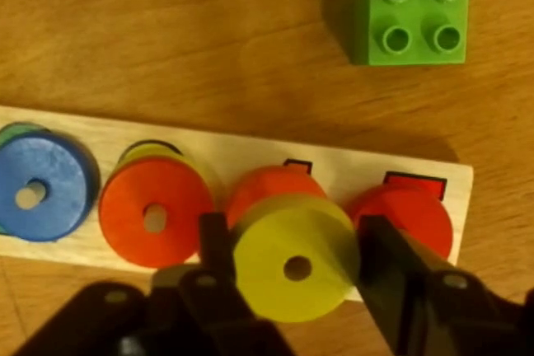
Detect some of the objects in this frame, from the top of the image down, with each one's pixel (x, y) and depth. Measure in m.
- red wooden disc: [259, 184], 0.198 m
- red wooden disc: [414, 210], 0.206 m
- red wooden disc: [150, 210], 0.201 m

